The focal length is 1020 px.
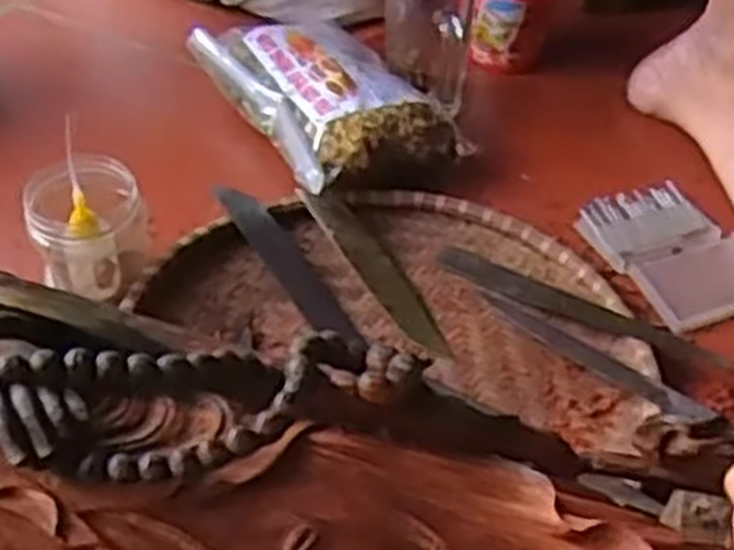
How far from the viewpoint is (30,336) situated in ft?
1.045

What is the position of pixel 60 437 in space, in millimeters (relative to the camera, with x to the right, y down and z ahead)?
(-87, 46, 291)

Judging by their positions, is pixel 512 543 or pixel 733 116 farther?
pixel 733 116

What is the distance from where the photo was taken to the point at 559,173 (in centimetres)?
84.3

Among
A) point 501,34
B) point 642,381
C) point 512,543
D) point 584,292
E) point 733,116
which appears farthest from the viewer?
point 501,34

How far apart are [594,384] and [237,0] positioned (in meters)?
0.556

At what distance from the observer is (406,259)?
2.467 ft

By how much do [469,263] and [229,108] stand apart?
0.281 meters

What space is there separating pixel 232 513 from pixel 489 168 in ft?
1.815

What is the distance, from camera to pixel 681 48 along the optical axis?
0.878m

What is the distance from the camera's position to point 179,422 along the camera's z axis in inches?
13.05

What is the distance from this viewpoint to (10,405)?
11.50 inches

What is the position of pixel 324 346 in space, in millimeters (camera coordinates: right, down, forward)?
(-15, 25, 356)

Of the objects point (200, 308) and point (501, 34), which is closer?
point (200, 308)

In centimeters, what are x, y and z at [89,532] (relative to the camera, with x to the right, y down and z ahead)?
(-8.1, 7.5, 29.9)

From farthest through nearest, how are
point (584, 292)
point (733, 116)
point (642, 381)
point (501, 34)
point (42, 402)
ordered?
point (501, 34), point (733, 116), point (584, 292), point (642, 381), point (42, 402)

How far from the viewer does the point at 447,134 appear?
0.812 meters

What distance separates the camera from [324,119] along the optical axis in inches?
30.36

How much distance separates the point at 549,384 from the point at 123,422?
0.394 meters

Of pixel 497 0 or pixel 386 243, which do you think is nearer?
pixel 386 243

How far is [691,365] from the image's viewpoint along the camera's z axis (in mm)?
676

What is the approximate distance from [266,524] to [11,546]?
0.241ft

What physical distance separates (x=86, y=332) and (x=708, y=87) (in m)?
0.667
